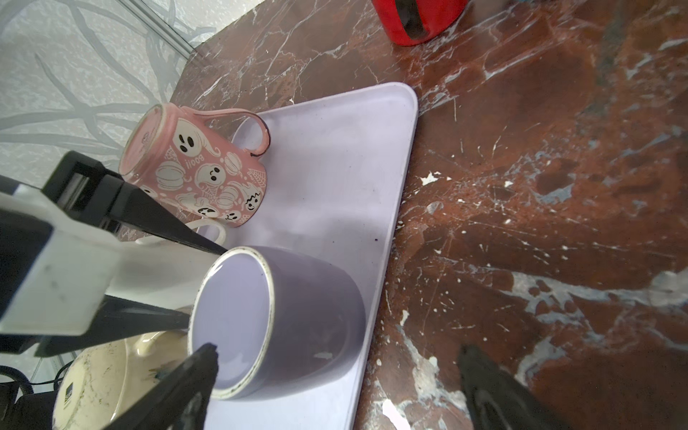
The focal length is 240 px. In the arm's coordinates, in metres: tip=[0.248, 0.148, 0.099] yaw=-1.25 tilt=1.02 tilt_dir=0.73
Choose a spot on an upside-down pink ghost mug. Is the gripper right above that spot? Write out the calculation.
Upside-down pink ghost mug: pixel (194, 167)
Spot straight below the gripper: (404, 346)
Offset right in the image ≈ -0.154 m
Offset up in the image ≈ 0.142 m
Image right, in the arm's axes = (cos(yaw), sin(yaw)) = (cos(-1.25), sin(-1.25)) = (0.315, -0.949)
Image up, in the arm's axes = (-sin(yaw), cos(yaw)) = (0.949, 0.315)
Move = offset right · image right + offset up · image up = -0.154 · (0.315, -0.949) + 0.142 · (0.949, 0.315) = (0.086, 0.191) m
Goal = tip + move = (0.248, 0.148) + (0.086, 0.191) = (0.334, 0.339) m
Length of the move = √(0.086² + 0.191²) = 0.209 m
Lined up (within 0.02 m)? 0.209 ≥ 0.02, so no
